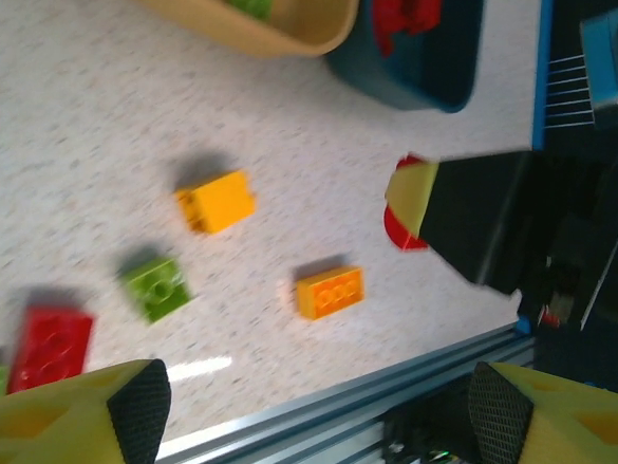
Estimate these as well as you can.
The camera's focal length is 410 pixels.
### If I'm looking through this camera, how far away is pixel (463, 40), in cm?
40.3 cm

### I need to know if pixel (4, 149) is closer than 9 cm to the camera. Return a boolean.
False

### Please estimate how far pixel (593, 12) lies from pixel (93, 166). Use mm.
776 mm

